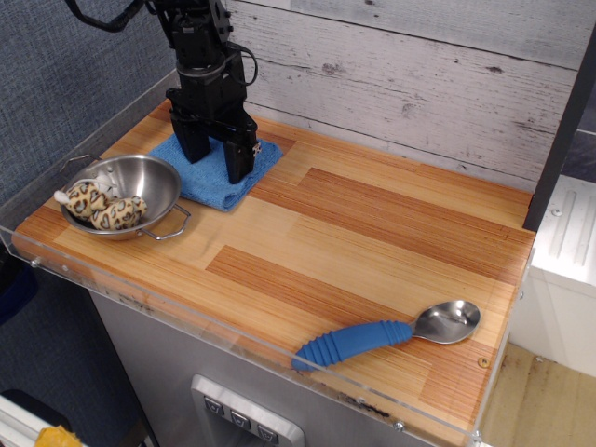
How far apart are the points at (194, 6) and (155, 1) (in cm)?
2.7
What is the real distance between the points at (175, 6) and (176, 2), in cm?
1.4
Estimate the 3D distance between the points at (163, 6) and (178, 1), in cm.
3.4
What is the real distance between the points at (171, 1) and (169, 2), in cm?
0.3
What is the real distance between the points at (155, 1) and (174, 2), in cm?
1.3
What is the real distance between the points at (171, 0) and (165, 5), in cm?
2.2
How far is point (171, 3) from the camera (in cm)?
39.7
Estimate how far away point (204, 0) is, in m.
0.41
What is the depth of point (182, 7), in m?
0.41
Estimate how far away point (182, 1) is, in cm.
39.1
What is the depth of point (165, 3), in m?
0.40
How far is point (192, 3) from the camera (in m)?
0.40
